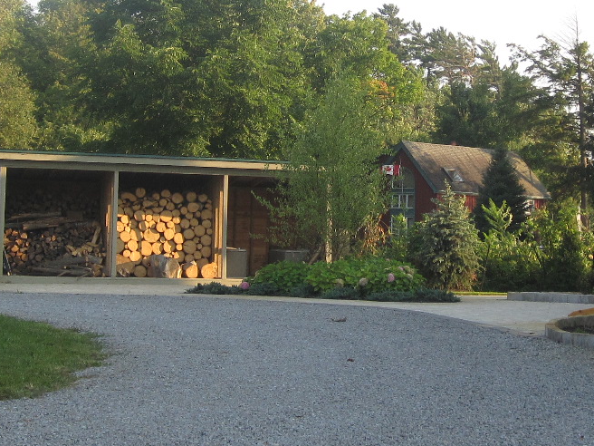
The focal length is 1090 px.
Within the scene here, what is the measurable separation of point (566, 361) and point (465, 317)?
4.23 meters

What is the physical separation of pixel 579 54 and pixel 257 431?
137 feet

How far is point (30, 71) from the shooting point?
44800 millimetres

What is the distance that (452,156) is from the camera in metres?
42.7

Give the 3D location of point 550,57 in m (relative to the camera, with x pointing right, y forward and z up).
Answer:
(11.14, 46.94, 7.25)

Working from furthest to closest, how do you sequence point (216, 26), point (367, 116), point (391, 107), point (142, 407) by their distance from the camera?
point (391, 107), point (216, 26), point (367, 116), point (142, 407)

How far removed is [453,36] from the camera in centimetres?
7054

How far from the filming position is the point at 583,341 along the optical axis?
1140cm

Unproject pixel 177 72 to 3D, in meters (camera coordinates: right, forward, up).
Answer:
(-3.42, 31.50, 4.36)

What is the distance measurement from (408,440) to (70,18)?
145 feet

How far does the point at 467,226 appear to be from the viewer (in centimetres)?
1973

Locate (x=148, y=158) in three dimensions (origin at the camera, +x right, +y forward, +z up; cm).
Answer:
(-309, 2302, 137)

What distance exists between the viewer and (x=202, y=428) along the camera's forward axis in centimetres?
710

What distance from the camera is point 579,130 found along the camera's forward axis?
150ft

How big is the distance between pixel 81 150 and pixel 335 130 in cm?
2071

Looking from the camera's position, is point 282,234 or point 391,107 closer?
point 282,234

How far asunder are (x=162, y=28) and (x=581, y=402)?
26.2 metres

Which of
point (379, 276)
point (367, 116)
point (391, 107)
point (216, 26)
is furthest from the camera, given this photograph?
point (391, 107)

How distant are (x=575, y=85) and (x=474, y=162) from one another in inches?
260

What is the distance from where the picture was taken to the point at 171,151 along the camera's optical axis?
32136 mm

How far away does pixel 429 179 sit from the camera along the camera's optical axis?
3991 centimetres

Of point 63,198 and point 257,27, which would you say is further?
point 257,27

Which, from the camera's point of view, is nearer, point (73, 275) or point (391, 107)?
point (73, 275)
